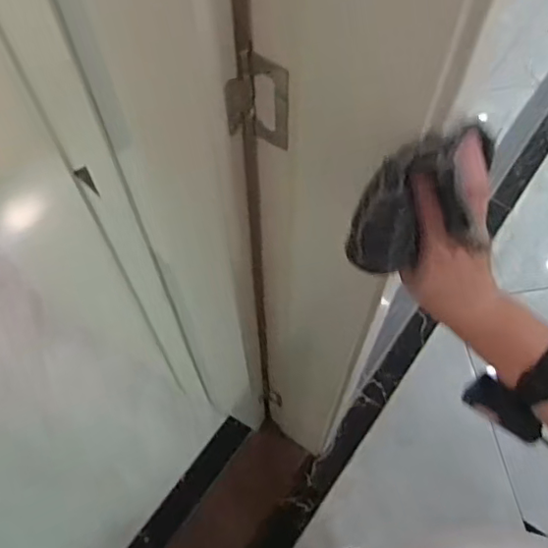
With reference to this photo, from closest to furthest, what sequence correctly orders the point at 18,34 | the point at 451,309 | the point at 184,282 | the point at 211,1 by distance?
1. the point at 211,1
2. the point at 451,309
3. the point at 18,34
4. the point at 184,282

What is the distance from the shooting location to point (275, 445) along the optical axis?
1.495 m

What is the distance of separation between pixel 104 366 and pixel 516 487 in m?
1.097

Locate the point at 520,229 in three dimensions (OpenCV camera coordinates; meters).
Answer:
(0.791, -0.144, 1.883)

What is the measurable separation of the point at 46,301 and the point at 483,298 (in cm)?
136.5

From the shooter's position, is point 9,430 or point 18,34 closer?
point 18,34

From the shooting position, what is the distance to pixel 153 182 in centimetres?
65.8

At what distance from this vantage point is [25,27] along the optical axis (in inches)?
21.09

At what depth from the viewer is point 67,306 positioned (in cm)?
159.2

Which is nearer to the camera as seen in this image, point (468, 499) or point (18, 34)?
point (18, 34)

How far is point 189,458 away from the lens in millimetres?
1501

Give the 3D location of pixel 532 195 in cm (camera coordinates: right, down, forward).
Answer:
(84.1, -25.4, 190.2)

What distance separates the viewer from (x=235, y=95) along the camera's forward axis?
521mm

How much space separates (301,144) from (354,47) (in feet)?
0.432

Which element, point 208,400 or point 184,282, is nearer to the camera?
point 184,282

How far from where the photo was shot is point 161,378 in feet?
5.105

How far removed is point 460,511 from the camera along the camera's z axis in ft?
4.697

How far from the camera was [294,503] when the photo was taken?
1.454 meters

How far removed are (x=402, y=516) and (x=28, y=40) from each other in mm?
1316

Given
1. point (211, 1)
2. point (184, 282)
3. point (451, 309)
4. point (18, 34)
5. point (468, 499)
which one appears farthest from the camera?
point (468, 499)

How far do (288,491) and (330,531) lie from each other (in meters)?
0.138

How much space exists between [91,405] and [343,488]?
0.693 metres

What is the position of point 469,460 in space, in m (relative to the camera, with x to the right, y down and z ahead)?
(0.493, 0.468, 1.472)
